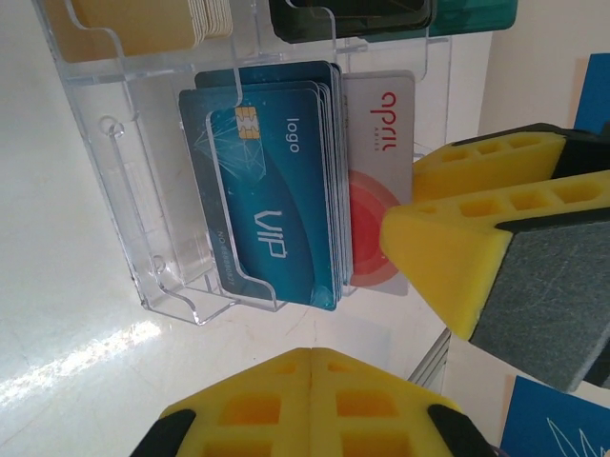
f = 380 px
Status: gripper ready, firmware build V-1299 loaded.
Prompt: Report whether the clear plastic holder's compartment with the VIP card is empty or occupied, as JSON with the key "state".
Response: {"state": "occupied"}

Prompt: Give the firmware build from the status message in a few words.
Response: V-1299

Prompt: which of the spot at pixel (392, 166) and the spot at pixel (585, 74) does the camera see from farther away
Response: The spot at pixel (585, 74).

Prompt: Which of the spot at pixel (27, 63) and the spot at pixel (483, 401) is the camera farther from?
Response: The spot at pixel (483, 401).

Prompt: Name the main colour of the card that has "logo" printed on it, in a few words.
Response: Teal blue

Prompt: What depth would a depth sensor at the camera report for the red-and-grey card at (381, 181)?
Response: 137 millimetres.

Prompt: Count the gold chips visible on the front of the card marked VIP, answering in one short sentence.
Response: There is one gold chip visible.

